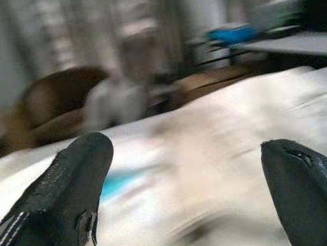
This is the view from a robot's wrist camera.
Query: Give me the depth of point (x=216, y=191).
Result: 8.5 in
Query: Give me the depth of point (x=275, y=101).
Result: 11.9 in
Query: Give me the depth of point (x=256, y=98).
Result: 12.8 in
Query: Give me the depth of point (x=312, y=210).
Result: 2.7 in
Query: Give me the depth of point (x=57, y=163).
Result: 2.8 in
